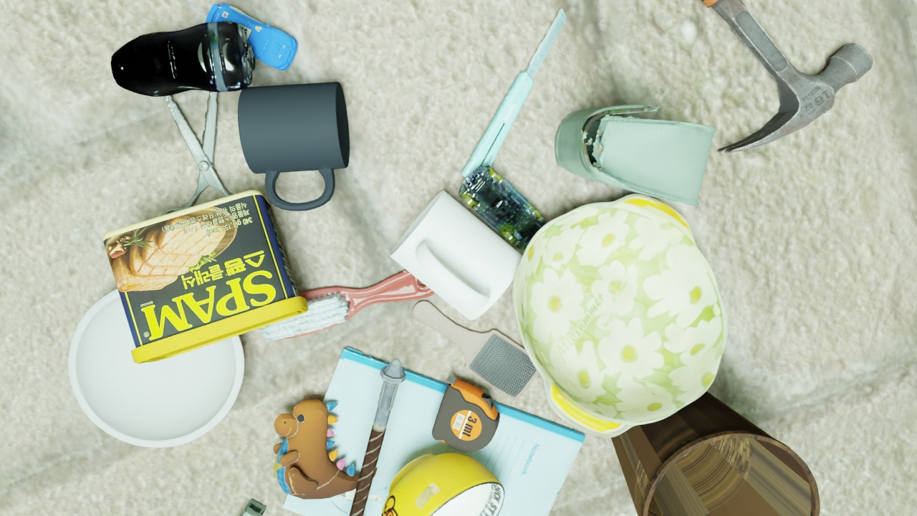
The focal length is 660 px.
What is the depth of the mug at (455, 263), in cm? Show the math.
Opposite edges: (414, 221), (502, 294)
Physical size across the line of sight ≈ 9.7 cm
Size in the image = sqrt((502 - 414)^2 + (294 - 221)^2) = 114 px
Distance = focal length * physical size / size in the image = 660 * 9.7 / 114 = 56.2 cm
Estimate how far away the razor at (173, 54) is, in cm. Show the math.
Opposite edges: (111, 64), (253, 54)
Physical size across the line of sight ≈ 11.7 cm
Size in the image = sqrt((253 - 111)^2 + (64 - 54)^2) = 142 px
Distance = focal length * physical size / size in the image = 660 * 11.7 / 142 = 54.4 cm
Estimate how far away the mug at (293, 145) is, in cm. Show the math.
Opposite edges: (293, 84), (293, 210)
Physical size across the line of sight ≈ 10.5 cm
Size in the image = 210 - 84 = 126 px
Distance = focal length * physical size / size in the image = 660 * 10.5 / 126 = 55.0 cm
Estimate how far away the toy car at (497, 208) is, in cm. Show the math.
Opposite edges: (466, 177), (533, 236)
Physical size across the line of sight ≈ 8.0 cm
Size in the image = sqrt((533 - 466)^2 + (236 - 177)^2) = 89 px
Distance = focal length * physical size / size in the image = 660 * 8.0 / 89 = 59.3 cm
